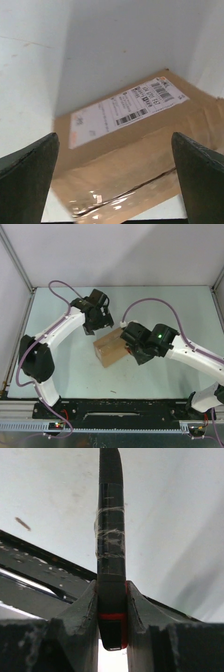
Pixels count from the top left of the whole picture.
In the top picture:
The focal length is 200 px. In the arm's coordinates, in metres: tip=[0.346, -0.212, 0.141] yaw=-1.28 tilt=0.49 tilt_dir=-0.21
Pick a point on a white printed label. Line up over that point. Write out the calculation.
White printed label: pixel (124, 109)
Spot straight below the gripper: (91, 82)
Offset right in the image ≈ 0.028 m
Offset up in the image ≈ -0.015 m
Image right, in the arm's axes = (cos(yaw), sin(yaw)) = (cos(-1.28), sin(-1.28)) = (0.287, -0.958)
Image up, in the arm's axes = (-sin(yaw), cos(yaw)) = (0.958, 0.287)
Move = offset right × image right + offset up × image up = 0.028 × (0.287, -0.958) + (-0.015) × (0.958, 0.287) = (-0.006, -0.031) m
Goal = tip + move = (0.346, -0.212) + (-0.006, -0.031) = (0.340, -0.243) m
Distance to move = √((-0.006)² + (-0.031)²) = 0.032 m
Already lined up (within 0.02 m)? 0.032 ≥ 0.02, so no
